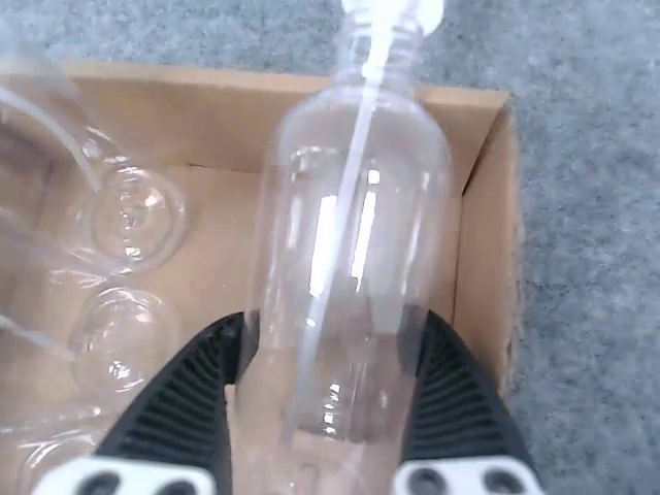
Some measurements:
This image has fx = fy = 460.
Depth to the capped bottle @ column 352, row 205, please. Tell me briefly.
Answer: That's 10.3 cm.
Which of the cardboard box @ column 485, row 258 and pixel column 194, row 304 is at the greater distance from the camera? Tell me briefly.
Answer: Looks like pixel column 194, row 304.
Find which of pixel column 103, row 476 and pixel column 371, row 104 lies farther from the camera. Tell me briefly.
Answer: pixel column 371, row 104
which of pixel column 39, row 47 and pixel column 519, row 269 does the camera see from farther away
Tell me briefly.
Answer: Pixel column 39, row 47 is more distant.
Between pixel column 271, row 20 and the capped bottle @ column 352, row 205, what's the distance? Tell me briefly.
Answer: roughly 13.2 cm
